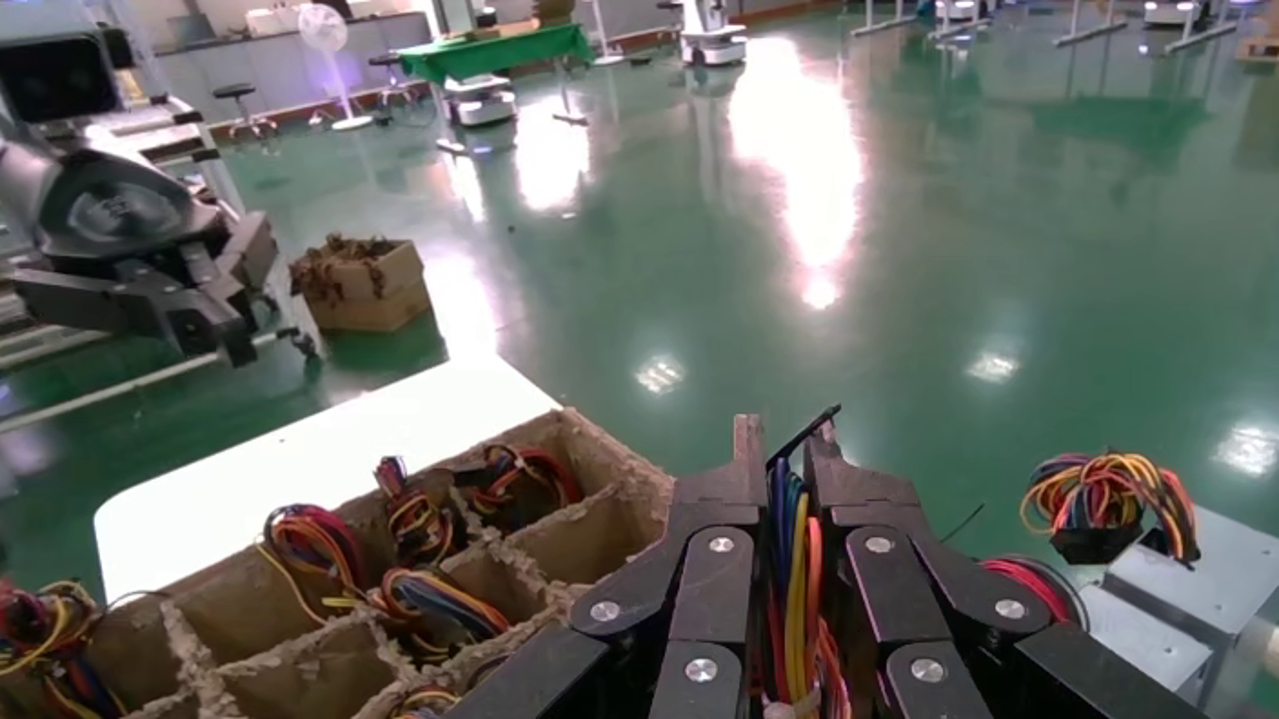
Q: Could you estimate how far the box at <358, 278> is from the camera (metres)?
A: 3.144 m.
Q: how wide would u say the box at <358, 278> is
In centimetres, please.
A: 35.7 cm.
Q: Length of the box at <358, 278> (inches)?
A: 20.0 in.
